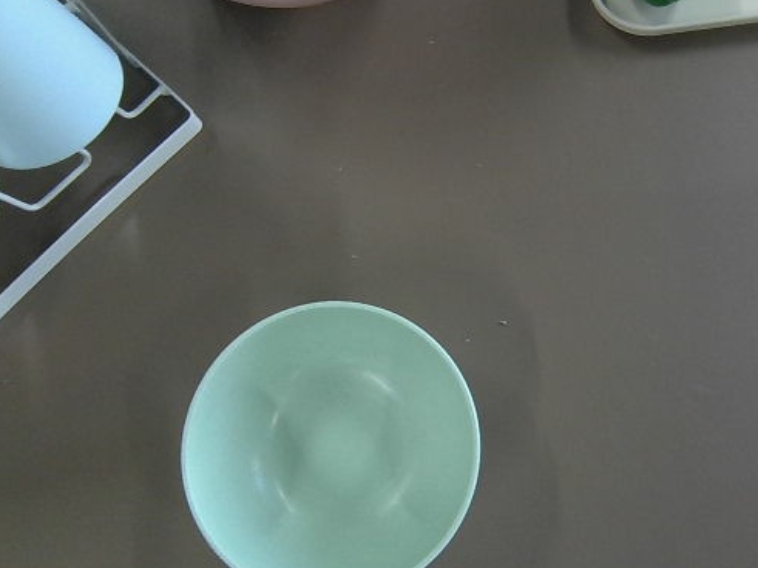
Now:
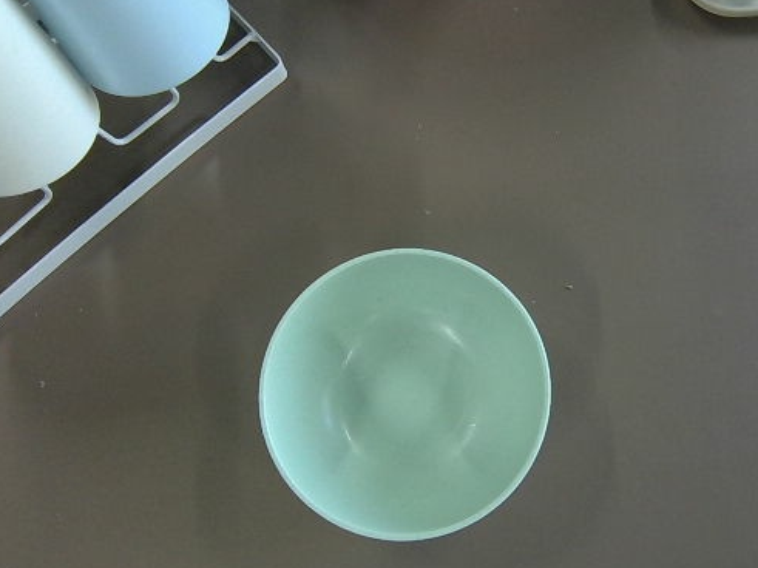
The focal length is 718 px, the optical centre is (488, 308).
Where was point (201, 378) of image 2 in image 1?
[130, 445]
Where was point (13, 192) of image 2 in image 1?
out of view
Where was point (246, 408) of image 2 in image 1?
[178, 472]
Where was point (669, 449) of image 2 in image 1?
[613, 481]
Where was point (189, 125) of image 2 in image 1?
[103, 185]
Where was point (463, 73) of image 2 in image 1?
[382, 111]
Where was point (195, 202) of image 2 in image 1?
[114, 264]
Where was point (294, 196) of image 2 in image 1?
[216, 250]
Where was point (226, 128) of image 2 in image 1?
[142, 185]
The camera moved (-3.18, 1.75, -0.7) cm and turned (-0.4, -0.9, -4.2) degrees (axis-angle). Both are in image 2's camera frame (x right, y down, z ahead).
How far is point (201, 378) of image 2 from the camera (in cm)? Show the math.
Match in image 1: (130, 445)
Lens distortion: small
Without the rotation = (130, 445) rotated by (0.4, 0.9, 4.2) degrees = (136, 413)
Shift in x = 136 − 201 = -65 px
Pixels from centre = 136 − 488 = -352 px
Depth = (focal length × move right − pixels from centre × move ahead) / shift = (718 × (-3.18) − (-352) × (-0.7)) / (-65) = (-2283.24 − 246.4) / (-65) = -2529.64 / (-65) = 38.9 cm
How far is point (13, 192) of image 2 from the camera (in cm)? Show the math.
Match in image 1: out of view, so can't triangulate
Depth ≈ 30.9 cm
